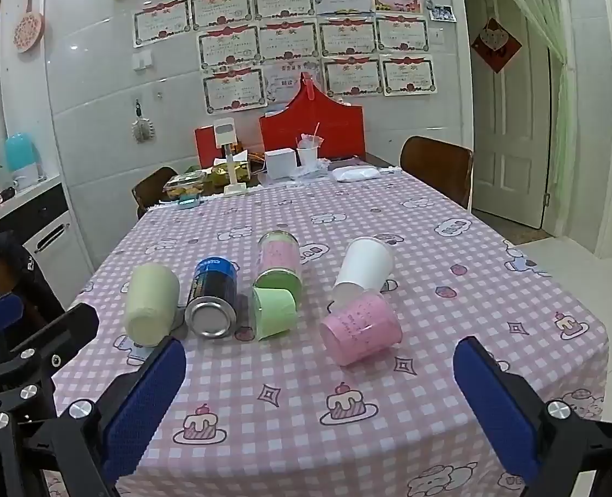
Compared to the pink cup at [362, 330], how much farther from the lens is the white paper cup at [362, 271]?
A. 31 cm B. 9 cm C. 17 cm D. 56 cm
B

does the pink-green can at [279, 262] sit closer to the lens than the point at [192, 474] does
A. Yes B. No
B

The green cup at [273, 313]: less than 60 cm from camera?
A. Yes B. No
A

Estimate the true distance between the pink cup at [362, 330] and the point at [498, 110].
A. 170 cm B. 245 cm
B

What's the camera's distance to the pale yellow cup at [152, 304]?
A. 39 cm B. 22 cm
A

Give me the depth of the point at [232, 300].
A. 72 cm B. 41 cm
B

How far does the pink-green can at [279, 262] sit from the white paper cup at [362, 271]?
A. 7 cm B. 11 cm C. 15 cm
B

